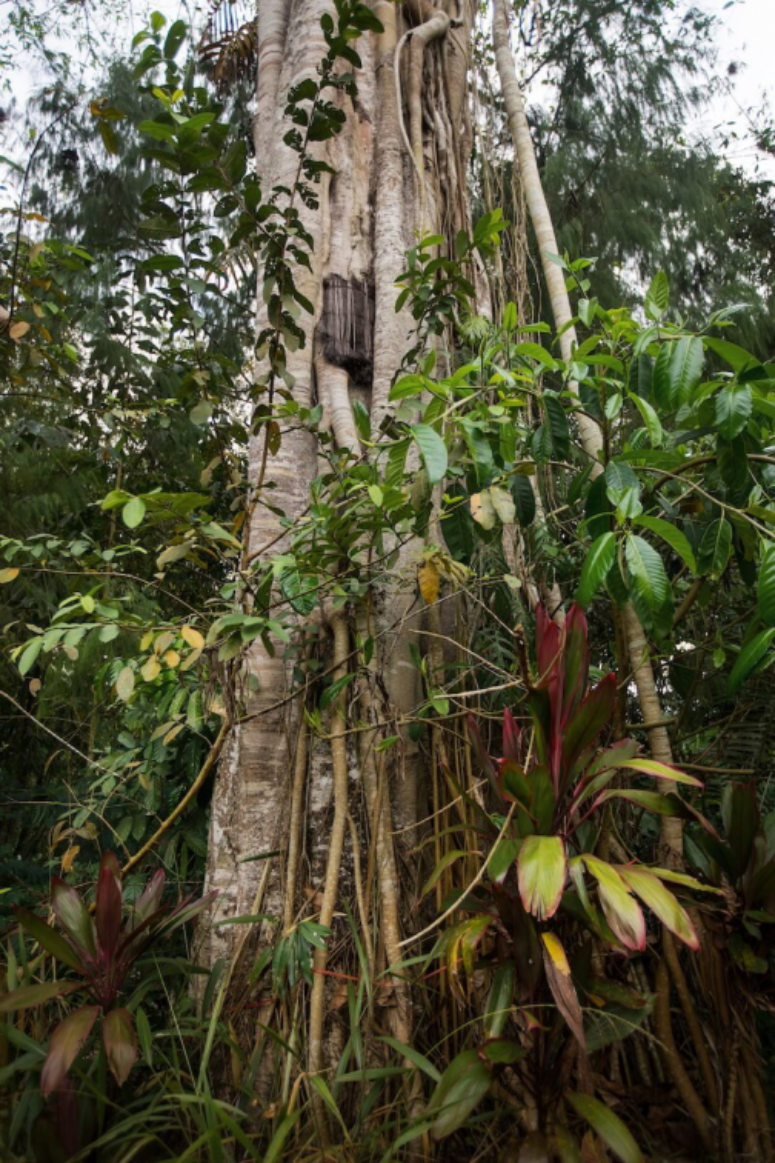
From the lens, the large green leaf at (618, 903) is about 7.8 ft away.
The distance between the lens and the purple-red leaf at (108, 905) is 9.5 ft.
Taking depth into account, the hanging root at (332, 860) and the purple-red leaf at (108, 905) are 2.5 ft apart.
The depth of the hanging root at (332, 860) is 10.6 ft.
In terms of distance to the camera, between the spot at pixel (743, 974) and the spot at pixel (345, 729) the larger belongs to the spot at pixel (345, 729).
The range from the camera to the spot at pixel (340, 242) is 14.5 ft.
